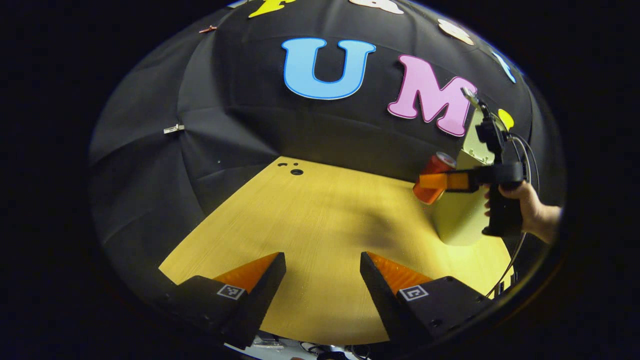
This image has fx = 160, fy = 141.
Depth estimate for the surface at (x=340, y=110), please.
Maybe 52.7cm.
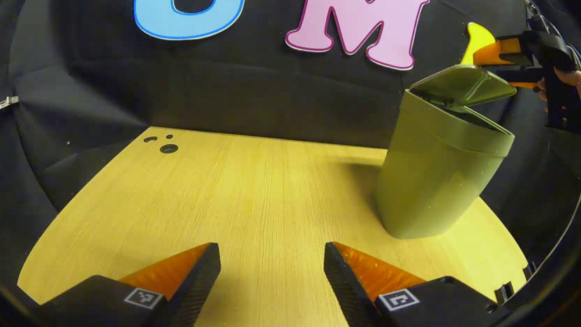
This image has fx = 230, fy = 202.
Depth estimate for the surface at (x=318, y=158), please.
Maybe 67.6cm.
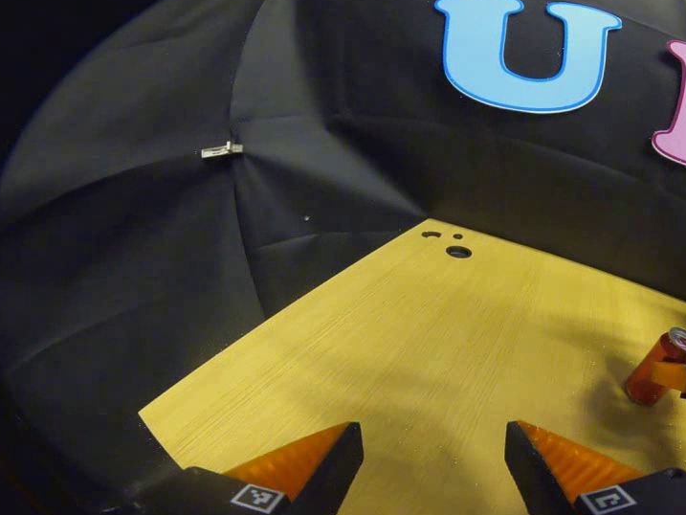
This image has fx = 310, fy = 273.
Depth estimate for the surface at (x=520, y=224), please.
Maybe 56.7cm.
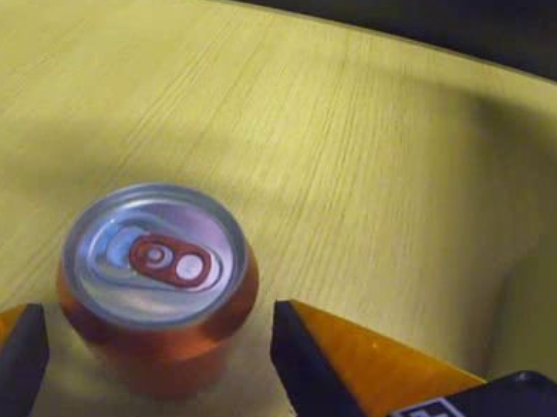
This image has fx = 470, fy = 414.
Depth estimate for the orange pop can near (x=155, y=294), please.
Maybe 11.5cm.
